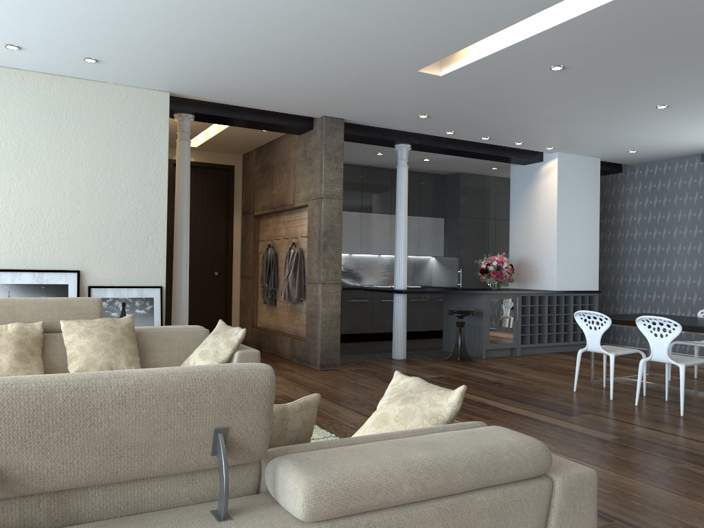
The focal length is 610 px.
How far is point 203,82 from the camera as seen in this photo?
235 inches

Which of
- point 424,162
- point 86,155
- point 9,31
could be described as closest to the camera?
point 9,31

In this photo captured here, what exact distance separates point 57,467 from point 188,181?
5.81 metres

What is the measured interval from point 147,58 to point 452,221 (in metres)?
6.99

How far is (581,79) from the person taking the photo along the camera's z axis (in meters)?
5.66

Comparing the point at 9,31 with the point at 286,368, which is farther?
the point at 286,368

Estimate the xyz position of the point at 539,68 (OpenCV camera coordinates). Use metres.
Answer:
(1.65, -1.73, 5.38)

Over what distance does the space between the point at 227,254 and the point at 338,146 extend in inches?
128

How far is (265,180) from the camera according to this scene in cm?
881

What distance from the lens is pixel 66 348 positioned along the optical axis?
14.1 ft

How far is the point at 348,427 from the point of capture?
4.58 metres

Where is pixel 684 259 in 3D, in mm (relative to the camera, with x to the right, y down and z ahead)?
(5015, -67, 9198)

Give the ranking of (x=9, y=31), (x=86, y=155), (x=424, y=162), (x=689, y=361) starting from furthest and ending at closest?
(x=424, y=162) > (x=86, y=155) > (x=689, y=361) > (x=9, y=31)

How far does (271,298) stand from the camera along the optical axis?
8.63 m

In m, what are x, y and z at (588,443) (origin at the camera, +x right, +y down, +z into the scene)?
(1.66, 1.26, 4.29)

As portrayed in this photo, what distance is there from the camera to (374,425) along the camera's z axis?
92.1 inches

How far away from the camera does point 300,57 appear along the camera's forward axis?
17.1ft

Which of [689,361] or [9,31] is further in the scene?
[689,361]

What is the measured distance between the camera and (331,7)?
421 centimetres

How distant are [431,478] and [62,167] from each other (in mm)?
5398

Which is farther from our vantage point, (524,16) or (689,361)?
(689,361)

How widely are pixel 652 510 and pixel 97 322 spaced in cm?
373

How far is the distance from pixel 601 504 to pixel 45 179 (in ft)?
17.5
